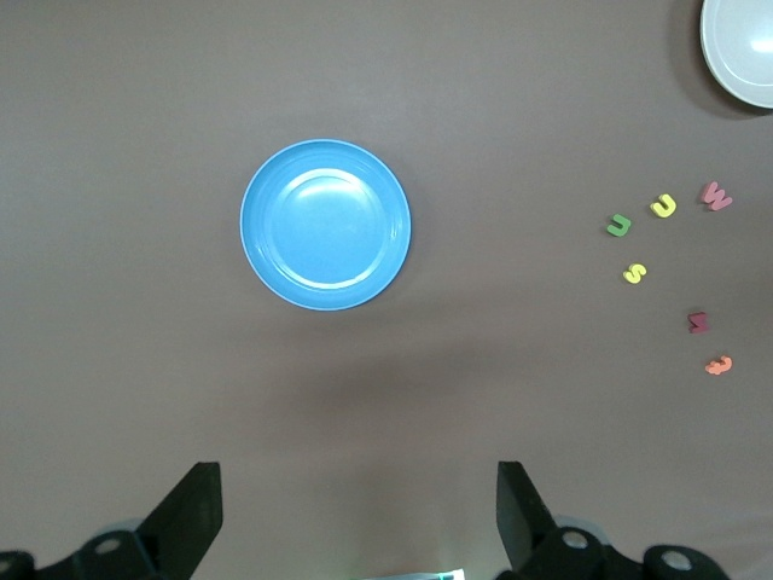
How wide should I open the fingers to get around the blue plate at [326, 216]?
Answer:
20 centimeters
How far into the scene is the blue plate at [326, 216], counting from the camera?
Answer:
56 centimeters
